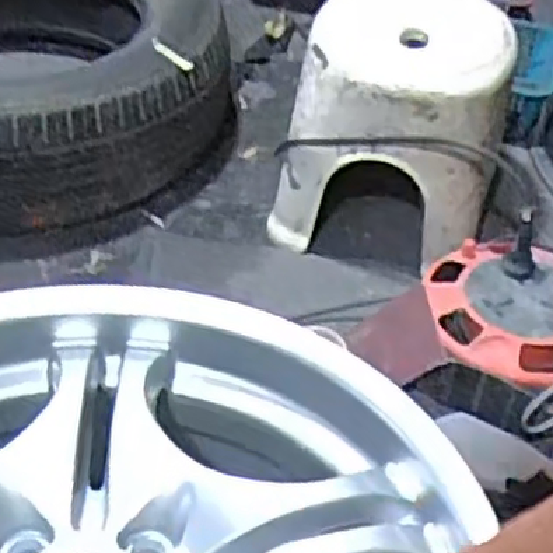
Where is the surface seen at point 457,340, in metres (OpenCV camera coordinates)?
(0.169, 0.060, 0.870)

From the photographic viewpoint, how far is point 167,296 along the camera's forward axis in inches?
25.61

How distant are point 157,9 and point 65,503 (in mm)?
778

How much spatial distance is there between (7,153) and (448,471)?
610mm

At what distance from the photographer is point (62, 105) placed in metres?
0.95

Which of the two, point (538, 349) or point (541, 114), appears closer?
point (538, 349)

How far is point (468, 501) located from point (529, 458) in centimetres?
24.4

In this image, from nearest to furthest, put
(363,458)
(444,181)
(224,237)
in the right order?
(363,458), (444,181), (224,237)

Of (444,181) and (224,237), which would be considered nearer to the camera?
(444,181)

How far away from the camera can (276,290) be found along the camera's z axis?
1.02 meters

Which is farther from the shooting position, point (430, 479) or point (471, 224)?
point (471, 224)

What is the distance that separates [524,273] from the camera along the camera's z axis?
917 mm

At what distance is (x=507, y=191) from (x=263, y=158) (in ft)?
1.00

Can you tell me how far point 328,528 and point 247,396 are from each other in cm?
13.2

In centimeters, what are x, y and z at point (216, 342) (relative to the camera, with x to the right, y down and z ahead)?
(-4.1, 4.6, 64.9)

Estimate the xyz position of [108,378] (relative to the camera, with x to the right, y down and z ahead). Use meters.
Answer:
(-0.117, 0.072, 0.659)

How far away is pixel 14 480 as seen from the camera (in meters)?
0.55

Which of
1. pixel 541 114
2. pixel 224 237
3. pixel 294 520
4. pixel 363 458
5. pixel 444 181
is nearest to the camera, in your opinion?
pixel 294 520

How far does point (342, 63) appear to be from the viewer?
95.6cm

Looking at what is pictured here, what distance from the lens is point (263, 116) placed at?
4.132 ft

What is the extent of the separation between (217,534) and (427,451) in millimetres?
135

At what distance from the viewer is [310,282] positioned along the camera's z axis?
1029mm

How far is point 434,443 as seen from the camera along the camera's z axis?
56.4 centimetres
